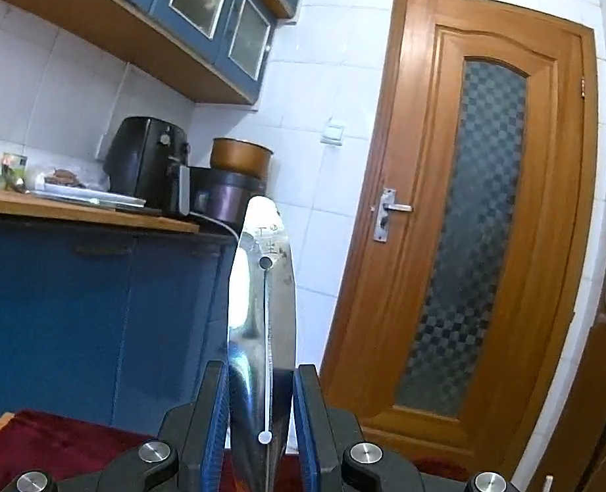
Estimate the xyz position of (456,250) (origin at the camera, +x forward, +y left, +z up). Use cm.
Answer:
(130.9, -51.9, -1.0)

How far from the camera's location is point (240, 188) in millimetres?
1351

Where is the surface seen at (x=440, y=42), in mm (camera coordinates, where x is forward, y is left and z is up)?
(1314, -521, 754)

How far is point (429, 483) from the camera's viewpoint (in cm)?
7.1

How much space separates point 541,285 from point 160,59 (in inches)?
58.60

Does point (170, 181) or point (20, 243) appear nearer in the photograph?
point (20, 243)

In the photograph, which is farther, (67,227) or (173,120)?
(173,120)

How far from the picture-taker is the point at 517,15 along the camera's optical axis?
1258 mm

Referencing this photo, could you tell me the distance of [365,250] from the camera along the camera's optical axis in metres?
1.35

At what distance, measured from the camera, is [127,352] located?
830mm

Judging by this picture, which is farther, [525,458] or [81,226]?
[525,458]

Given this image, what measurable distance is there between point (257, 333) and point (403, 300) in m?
1.27

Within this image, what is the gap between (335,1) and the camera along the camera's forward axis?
1498 mm

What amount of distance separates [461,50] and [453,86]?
6.45 inches

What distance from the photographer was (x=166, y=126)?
108.0 centimetres

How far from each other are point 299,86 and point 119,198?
95.5 cm

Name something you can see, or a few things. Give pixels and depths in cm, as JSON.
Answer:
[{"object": "steel utensil handle", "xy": [262, 291], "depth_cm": 12.5}, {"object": "wooden door", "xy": [463, 239], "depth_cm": 130.4}]

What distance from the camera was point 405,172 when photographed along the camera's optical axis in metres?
1.33
